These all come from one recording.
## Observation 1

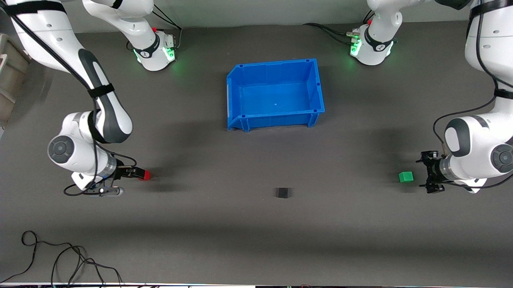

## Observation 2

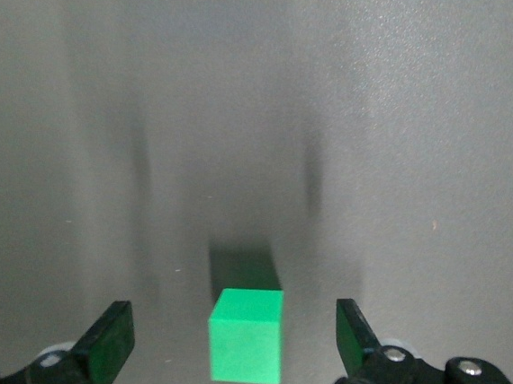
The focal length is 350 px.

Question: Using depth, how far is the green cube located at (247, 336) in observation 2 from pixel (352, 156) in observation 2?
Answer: 4.2 inches

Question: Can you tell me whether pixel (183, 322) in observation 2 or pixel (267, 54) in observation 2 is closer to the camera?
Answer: pixel (267, 54) in observation 2

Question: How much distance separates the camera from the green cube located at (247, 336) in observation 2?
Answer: 6.8 inches

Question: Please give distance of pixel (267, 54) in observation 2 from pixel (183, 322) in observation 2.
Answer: 6.4 inches

